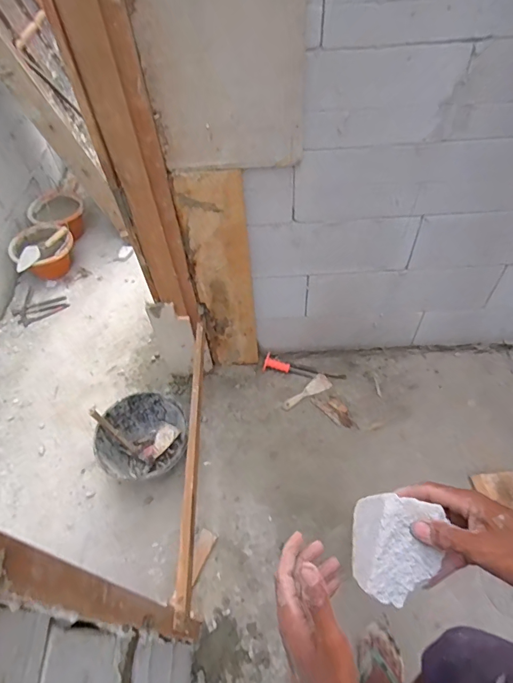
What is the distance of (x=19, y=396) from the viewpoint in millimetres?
1567

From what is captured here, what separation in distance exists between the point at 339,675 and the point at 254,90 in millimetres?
938

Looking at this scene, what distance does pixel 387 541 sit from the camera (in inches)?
15.99

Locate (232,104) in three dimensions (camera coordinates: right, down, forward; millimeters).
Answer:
(-49, -492, 875)

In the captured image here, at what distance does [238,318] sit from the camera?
1390 mm

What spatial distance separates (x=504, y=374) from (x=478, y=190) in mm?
776

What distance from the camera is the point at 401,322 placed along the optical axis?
1.501 metres

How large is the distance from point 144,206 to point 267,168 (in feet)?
1.012

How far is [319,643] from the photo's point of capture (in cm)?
38.2

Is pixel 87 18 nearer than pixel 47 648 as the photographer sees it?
No

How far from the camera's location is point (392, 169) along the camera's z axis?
104.1 centimetres

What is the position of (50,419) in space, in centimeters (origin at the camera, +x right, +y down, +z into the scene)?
(-73.5, 27.9, 150.7)

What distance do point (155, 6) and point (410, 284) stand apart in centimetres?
100.3

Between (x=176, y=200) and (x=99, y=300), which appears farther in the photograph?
(x=99, y=300)

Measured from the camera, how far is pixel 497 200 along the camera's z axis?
1139 millimetres

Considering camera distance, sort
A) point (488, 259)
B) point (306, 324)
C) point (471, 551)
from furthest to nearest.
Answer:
point (306, 324) > point (488, 259) > point (471, 551)

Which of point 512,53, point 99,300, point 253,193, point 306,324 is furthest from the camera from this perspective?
point 99,300

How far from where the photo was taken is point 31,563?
0.398 meters

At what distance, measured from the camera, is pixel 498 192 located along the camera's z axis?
1124 mm

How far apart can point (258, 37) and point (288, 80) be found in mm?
97

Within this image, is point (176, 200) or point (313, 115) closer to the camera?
point (313, 115)

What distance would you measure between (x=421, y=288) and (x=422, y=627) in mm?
972

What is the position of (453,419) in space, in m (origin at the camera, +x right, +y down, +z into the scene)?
(0.679, 0.267, 1.456)
